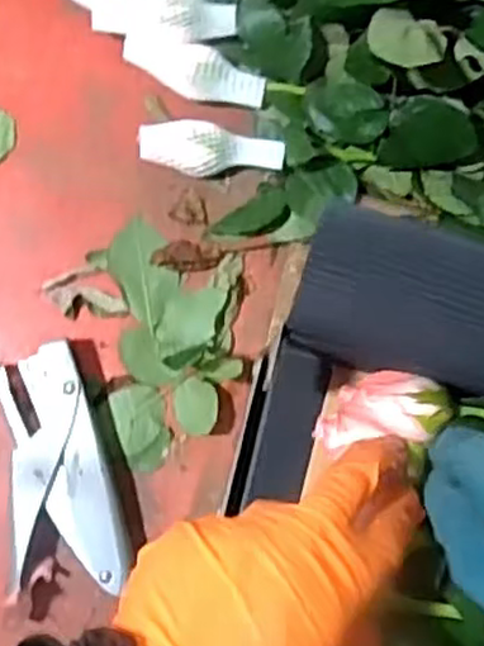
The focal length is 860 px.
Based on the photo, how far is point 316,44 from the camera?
49.9cm

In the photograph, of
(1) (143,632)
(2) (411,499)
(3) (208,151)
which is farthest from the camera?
(3) (208,151)

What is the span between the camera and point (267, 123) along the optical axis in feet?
1.74

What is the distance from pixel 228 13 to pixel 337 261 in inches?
9.57

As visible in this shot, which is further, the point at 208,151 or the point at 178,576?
the point at 208,151

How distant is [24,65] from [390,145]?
0.758 feet

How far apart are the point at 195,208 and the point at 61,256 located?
86 mm

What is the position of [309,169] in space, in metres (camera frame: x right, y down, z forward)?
(0.042, -0.094, 0.523)

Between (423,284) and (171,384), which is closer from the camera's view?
(423,284)

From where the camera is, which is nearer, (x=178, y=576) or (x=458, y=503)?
(x=178, y=576)

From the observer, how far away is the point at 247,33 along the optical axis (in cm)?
49.3

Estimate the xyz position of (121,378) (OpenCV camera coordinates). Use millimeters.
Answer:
(-72, 33, 518)

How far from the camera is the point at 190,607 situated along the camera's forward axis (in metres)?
0.29

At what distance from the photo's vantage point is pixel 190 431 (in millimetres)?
513

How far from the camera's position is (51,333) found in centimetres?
51.7

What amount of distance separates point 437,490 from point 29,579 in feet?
0.82

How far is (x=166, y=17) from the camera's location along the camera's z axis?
19.90 inches

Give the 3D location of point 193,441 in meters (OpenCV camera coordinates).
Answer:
(-0.029, 0.071, 0.513)

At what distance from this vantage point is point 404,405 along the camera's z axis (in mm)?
357

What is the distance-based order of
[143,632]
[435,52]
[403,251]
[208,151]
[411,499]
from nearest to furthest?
1. [143,632]
2. [403,251]
3. [411,499]
4. [435,52]
5. [208,151]

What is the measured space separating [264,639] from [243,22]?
346mm

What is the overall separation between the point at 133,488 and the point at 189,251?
0.478ft

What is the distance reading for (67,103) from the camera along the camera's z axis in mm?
538
